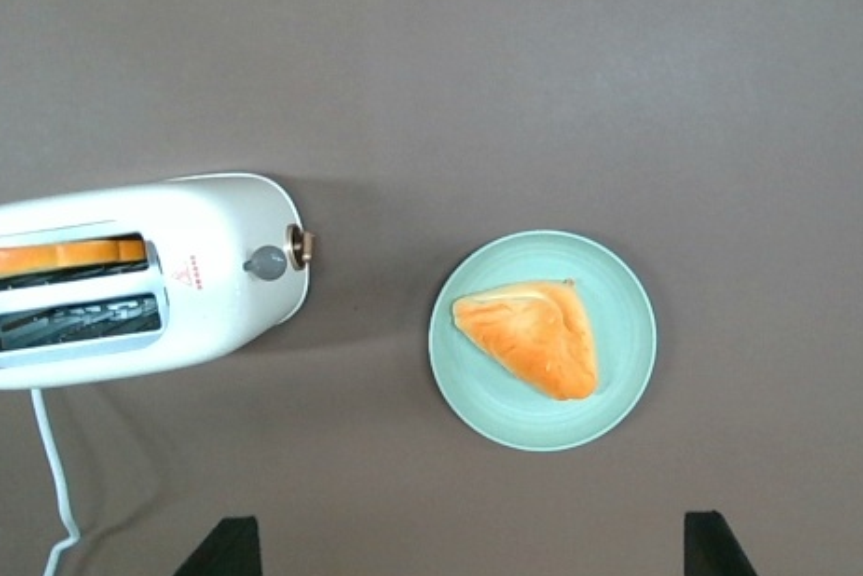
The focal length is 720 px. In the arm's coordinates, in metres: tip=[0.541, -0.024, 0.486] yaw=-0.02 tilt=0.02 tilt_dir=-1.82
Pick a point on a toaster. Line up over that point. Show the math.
Toaster: pixel (109, 280)
Where the gripper would land: (517, 242)
Gap right in the picture: about -0.276 m
Gap up in the picture: about -0.004 m
Picture right, in the arm's axes = (cos(yaw), sin(yaw)) = (cos(-0.02), sin(-0.02)) = (1.000, -0.020)
Picture up, in the arm's axes = (-sin(yaw), cos(yaw)) = (0.020, 1.000)
Move = gap right * picture right + gap up * picture up = -0.276 * (1.000, -0.020) + (-0.004) * (0.020, 1.000) = (-0.276, 0.002) m
Target = tip + move = (0.541, -0.024) + (-0.276, 0.002) = (0.265, -0.022) m
Length of the move = sqrt((-0.276)^2 + 0.002^2) = 0.276 m
Lined up before the move (within 0.02 m)? 0.276 >= 0.02, so no
